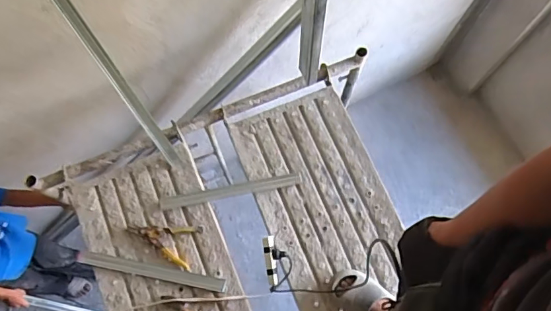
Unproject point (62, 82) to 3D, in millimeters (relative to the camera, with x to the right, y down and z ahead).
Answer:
(-809, -277, 1743)

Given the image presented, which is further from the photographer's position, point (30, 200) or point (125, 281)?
point (30, 200)

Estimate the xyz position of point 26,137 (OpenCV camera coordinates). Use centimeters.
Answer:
(-103.3, -7.5, 190.2)

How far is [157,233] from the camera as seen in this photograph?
4.838 ft

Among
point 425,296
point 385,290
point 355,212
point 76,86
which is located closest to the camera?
point 425,296

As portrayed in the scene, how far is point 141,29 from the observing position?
5.588ft

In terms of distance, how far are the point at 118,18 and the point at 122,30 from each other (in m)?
0.071

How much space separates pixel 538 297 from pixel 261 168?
1.213 meters

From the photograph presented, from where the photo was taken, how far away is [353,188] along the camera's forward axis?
1551 millimetres

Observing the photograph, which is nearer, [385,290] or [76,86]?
[385,290]

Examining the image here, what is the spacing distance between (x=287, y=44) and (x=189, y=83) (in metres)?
0.500

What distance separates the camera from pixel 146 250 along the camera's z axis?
57.24 inches

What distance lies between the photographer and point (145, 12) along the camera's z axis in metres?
1.632

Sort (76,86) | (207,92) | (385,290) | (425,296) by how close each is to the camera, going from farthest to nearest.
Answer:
(207,92), (76,86), (385,290), (425,296)

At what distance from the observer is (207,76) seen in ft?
7.152

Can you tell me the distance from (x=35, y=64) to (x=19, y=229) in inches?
43.39

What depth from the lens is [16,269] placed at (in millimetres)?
2409

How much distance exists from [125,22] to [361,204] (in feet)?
3.422

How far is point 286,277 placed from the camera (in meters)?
1.438

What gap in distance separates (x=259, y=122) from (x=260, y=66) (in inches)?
26.94

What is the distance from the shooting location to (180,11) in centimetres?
172.2

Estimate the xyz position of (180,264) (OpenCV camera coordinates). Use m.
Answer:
(-0.297, 0.340, 1.438)

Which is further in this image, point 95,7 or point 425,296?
point 95,7
